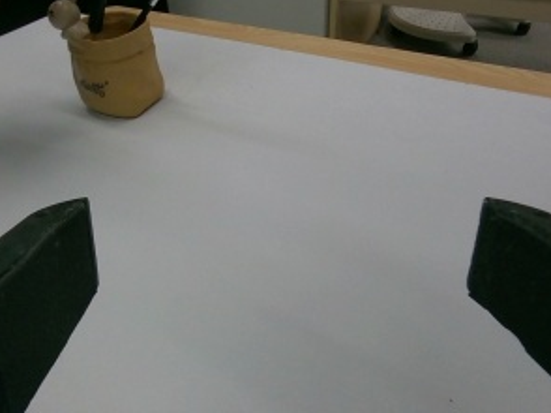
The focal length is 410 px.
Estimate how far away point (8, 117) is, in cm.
40.9
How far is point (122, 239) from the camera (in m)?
0.272
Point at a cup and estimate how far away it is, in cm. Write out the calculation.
Pixel: (117, 74)
Edge pixels: (73, 74), (155, 55)
Size in the image = sqrt((155 - 73)^2 + (74 - 55)^2) = 84 px
Actual size: about 7.8 cm
Distance = focal length * actual size / size in the image = 410 * 7.8 / 84 = 38.1 cm
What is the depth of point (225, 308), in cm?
22.7
